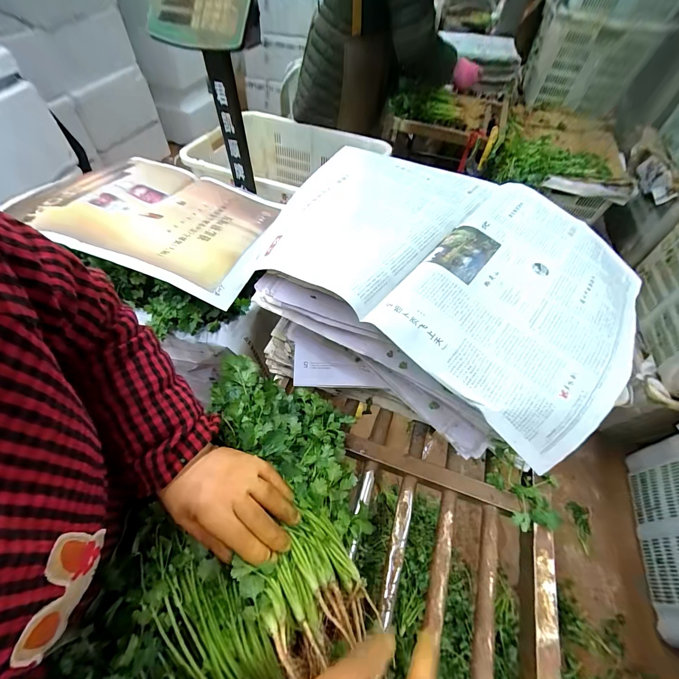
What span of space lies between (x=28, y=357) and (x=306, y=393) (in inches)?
13.24

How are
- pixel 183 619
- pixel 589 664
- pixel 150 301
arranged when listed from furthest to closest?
pixel 589 664 → pixel 150 301 → pixel 183 619

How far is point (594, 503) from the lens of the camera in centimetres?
124.0

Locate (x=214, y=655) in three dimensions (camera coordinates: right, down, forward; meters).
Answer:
(-0.118, 0.297, 0.292)

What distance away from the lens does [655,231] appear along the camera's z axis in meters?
1.359

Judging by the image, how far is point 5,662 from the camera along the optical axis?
16.5cm

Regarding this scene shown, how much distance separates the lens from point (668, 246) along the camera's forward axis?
124.7 centimetres

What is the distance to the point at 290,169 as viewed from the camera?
1.401 m

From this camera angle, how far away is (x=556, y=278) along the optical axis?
1.345 feet

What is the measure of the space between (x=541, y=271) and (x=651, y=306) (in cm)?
128.0

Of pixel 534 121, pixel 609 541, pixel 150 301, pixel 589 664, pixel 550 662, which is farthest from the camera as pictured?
pixel 534 121

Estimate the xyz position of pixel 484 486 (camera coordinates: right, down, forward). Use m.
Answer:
(0.210, 0.212, 0.450)

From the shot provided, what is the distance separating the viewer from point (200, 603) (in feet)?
1.022

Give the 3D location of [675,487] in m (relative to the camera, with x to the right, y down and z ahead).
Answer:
(1.161, 0.510, 1.074)

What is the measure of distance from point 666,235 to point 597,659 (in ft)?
5.127

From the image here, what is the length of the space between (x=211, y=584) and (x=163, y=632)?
54mm

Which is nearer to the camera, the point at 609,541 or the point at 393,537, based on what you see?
the point at 393,537

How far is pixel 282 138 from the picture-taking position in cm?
129.8

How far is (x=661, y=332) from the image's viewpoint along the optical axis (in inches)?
45.66

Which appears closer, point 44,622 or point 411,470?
point 44,622

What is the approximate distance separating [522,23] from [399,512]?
2728 mm

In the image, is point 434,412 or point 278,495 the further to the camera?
point 434,412

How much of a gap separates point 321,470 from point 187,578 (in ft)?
0.587
